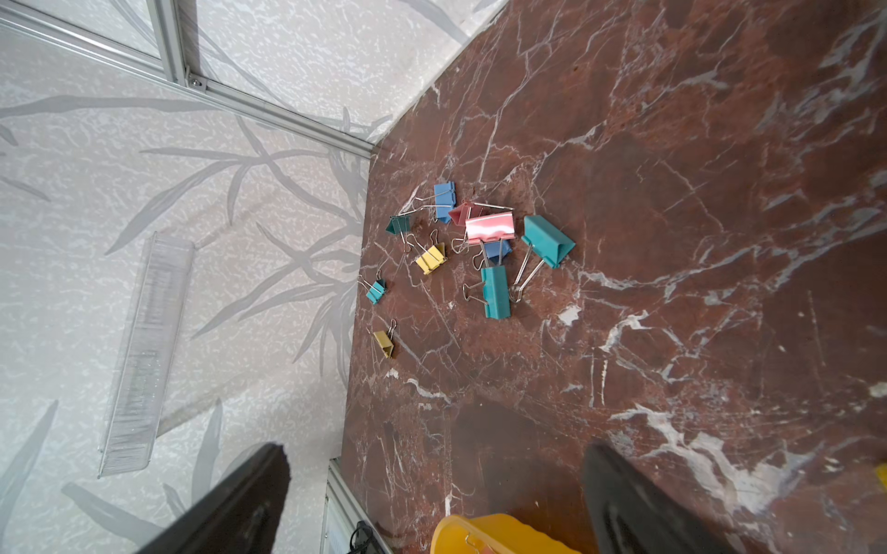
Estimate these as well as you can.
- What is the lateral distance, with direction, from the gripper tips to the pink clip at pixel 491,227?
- 5.9 cm to the right, more or less.
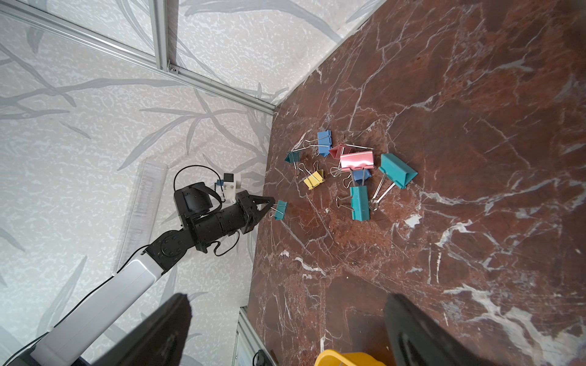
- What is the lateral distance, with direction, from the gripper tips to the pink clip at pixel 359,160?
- 11.6 cm to the right, more or less.
